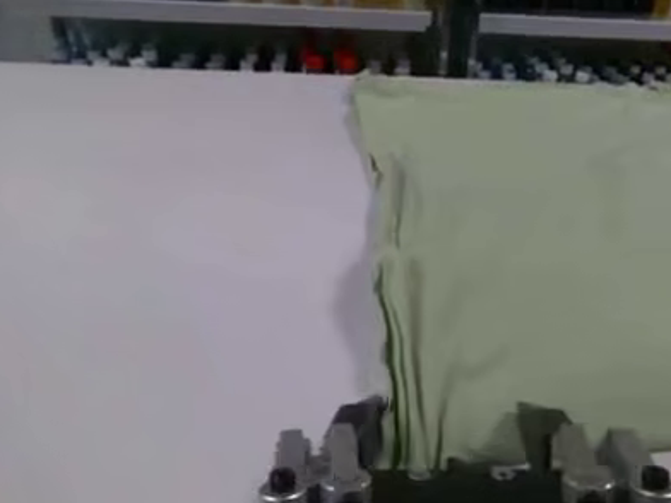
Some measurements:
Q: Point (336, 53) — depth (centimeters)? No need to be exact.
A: Somewhere near 137 cm.
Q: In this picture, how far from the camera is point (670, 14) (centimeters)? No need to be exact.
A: It's roughly 124 cm from the lens.
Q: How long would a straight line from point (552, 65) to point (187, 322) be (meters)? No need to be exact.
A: The distance is about 1.40 m.
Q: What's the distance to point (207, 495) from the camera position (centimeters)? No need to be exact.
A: Close to 21 cm.
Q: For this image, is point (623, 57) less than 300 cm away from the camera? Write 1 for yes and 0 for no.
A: 1
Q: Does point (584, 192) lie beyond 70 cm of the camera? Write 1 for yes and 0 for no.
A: 0
